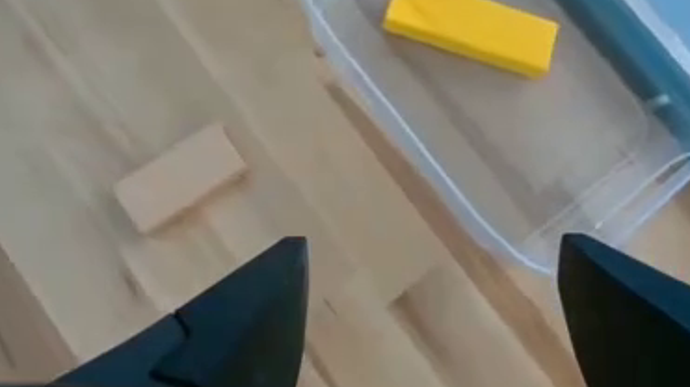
[request] To set a cup down right next to the plain light wooden block near 179,177, which side of the image should it go on, right or left?
A. right
B. left
[reply] B
[request] From the camera's view, which side of the plain light wooden block near 179,177 should you push, right or left, to slide it away from the yellow painted wooden bar?
A. right
B. left
[reply] A
[request] If the picture were mirrored top-to-bottom, would the yellow painted wooden bar then sit nearer the bottom edge than the plain light wooden block near 179,177?
A. yes
B. no
[reply] A
